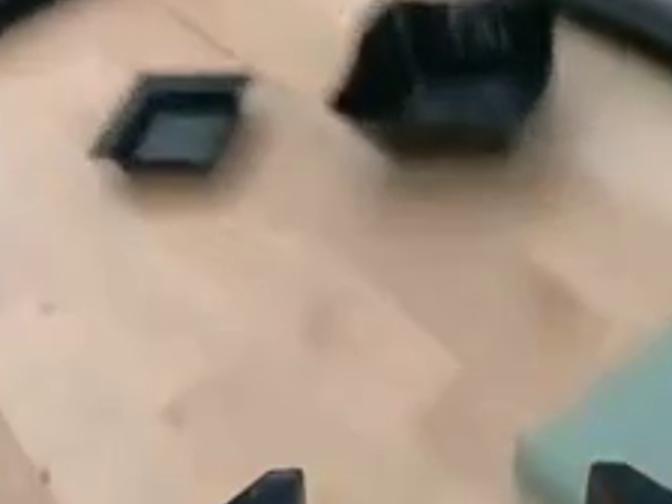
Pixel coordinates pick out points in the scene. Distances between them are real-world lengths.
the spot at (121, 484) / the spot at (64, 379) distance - 59 mm
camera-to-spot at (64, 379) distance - 369 mm
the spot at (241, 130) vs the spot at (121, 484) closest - the spot at (121, 484)
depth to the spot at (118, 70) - 515 mm
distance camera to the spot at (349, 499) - 306 mm
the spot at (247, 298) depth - 378 mm
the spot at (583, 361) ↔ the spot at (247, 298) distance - 131 mm
